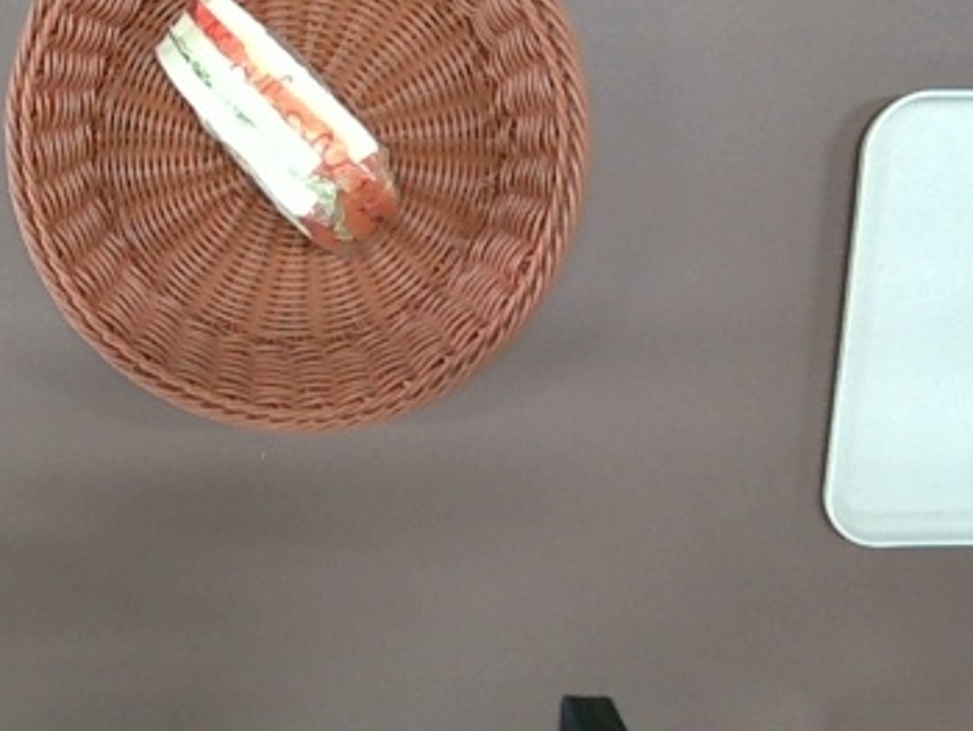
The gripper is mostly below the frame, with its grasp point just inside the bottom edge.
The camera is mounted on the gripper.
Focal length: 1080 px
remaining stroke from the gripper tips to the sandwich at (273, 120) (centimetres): 35.5
